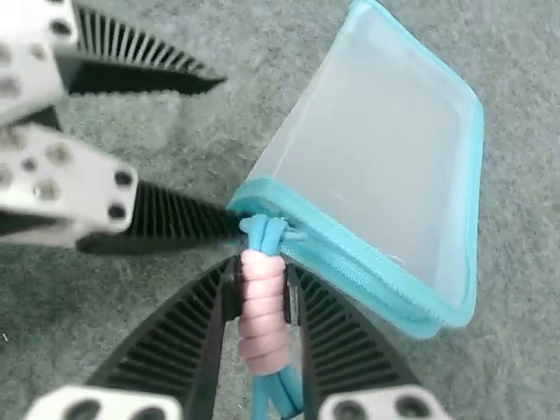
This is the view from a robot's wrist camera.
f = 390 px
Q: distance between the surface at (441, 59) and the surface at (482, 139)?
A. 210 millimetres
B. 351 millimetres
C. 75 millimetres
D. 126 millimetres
C. 75 millimetres
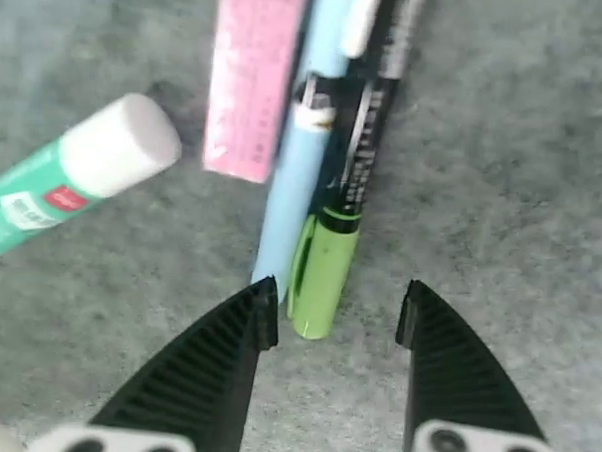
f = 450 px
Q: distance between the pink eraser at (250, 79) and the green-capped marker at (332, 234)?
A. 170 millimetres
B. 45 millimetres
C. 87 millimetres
B. 45 millimetres
